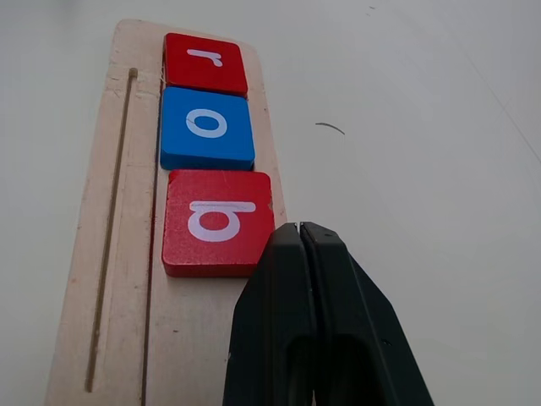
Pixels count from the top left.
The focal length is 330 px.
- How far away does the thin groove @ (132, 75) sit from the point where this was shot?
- 11.9 centimetres
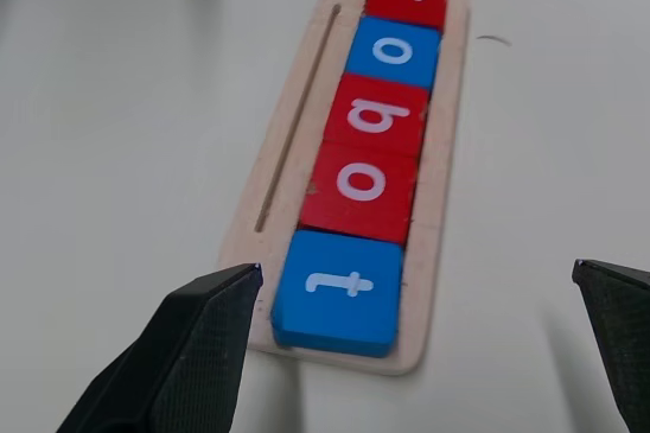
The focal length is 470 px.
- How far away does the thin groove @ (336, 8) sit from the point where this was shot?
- 18.2 centimetres
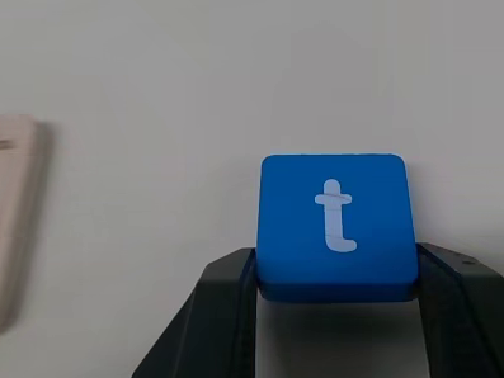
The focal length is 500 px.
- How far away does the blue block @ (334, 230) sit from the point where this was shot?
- 9.8 centimetres
